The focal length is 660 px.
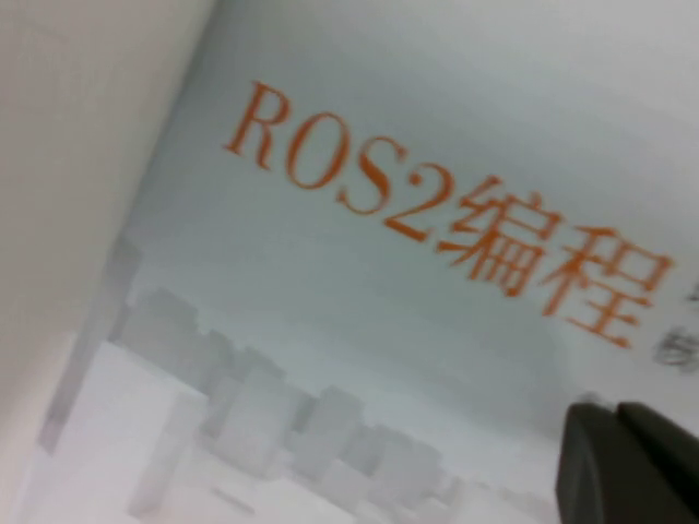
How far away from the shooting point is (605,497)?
0.086m

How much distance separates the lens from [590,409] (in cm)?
11.3

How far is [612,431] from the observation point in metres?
0.103

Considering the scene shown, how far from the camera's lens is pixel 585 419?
0.355ft

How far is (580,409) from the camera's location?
11.3 cm

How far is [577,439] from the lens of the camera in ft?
0.358

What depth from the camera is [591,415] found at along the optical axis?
11.0 centimetres
